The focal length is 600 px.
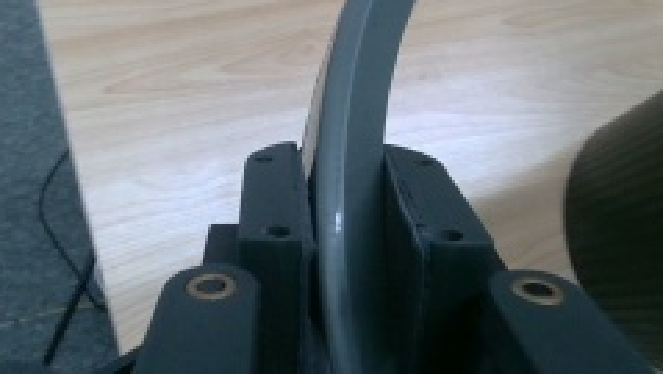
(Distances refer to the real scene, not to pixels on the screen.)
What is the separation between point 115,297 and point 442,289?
11.72 inches

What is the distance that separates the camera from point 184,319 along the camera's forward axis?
0.07 m

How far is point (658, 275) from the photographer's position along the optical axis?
359 mm

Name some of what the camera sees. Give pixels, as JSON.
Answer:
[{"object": "ring", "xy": [342, 187]}]

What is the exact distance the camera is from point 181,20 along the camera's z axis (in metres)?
0.39

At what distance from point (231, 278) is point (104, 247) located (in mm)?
295

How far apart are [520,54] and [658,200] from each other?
0.505 feet

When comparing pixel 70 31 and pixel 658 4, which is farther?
pixel 658 4

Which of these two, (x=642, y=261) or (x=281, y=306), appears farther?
(x=642, y=261)

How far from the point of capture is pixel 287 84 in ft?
1.31

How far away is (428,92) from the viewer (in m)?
0.42

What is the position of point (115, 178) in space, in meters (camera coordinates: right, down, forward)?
(-0.130, -0.005, 0.353)

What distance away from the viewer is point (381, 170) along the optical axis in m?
0.10

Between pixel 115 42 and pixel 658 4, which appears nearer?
pixel 115 42

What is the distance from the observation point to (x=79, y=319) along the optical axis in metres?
0.90

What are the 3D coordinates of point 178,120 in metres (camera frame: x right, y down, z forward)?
(-0.096, -0.042, 0.372)

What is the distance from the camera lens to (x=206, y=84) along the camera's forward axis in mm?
383
